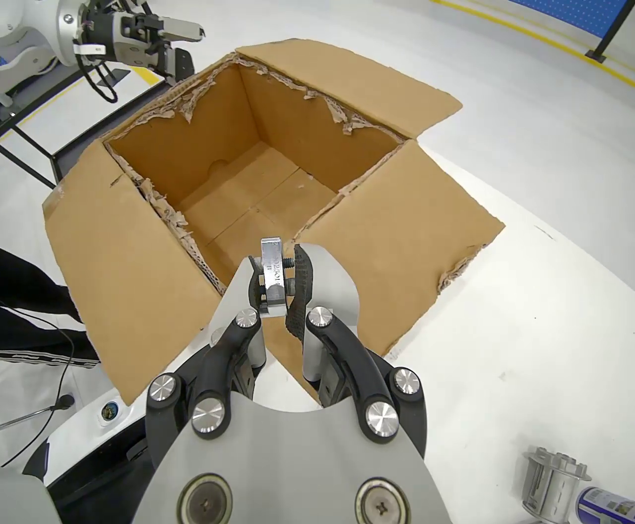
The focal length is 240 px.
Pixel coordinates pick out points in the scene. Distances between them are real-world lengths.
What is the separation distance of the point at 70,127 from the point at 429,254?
8.941ft

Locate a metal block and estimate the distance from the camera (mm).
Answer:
[272, 277], 116 mm

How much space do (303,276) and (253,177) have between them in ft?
1.249

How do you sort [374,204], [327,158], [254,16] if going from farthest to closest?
[254,16] > [327,158] > [374,204]

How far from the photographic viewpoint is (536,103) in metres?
1.347

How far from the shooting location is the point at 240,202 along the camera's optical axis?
1.392 feet

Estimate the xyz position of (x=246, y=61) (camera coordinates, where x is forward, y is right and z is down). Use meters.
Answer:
(0.346, -0.089, -0.290)

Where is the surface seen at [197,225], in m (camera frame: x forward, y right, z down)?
(0.417, -0.191, -0.050)

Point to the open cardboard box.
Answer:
(397, 233)

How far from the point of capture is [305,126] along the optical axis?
34.7 cm

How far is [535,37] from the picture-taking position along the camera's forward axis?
1624mm

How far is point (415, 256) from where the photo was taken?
0.206 metres

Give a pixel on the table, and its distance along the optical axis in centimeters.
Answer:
(546, 323), 29.0 centimeters

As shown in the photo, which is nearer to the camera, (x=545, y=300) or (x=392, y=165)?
(x=392, y=165)

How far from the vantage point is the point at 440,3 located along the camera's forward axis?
1.960 m

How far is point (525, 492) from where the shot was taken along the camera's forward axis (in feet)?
0.730

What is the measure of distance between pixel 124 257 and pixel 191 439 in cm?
22.3

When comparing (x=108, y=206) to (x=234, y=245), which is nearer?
(x=108, y=206)

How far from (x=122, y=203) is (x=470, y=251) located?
1.121 ft

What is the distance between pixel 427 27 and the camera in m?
1.806
